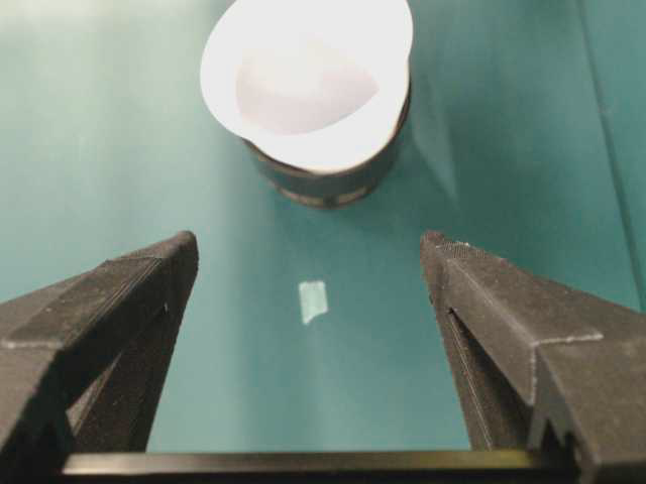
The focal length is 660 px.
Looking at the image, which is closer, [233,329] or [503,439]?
[503,439]

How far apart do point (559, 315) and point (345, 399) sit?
22.0 centimetres

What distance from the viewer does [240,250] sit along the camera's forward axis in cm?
31.6

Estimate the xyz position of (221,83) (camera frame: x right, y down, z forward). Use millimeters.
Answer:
(-37, -63, 246)

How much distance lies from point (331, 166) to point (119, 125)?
13.3 cm

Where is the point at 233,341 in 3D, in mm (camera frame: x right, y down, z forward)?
(-40, 42, 309)

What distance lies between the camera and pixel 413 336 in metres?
0.306

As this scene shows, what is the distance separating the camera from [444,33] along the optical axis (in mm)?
332

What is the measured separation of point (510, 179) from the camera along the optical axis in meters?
0.317

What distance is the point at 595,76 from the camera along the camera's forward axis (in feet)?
1.064

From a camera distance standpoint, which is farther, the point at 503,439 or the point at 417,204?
the point at 417,204

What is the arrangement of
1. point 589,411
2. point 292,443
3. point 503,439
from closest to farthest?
1. point 589,411
2. point 503,439
3. point 292,443

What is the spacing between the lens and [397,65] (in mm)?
234

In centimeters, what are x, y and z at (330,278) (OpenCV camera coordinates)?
(0.5, 1.3, 31.2)

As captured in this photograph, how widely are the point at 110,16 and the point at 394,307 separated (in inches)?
8.24

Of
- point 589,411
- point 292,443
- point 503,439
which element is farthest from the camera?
point 292,443

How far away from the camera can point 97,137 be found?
0.330 metres

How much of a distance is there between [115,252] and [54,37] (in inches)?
4.73

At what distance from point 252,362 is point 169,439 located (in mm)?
52

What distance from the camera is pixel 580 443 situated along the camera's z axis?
69 millimetres

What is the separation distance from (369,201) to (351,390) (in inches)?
3.57

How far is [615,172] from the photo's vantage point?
316mm

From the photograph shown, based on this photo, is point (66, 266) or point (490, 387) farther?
point (66, 266)
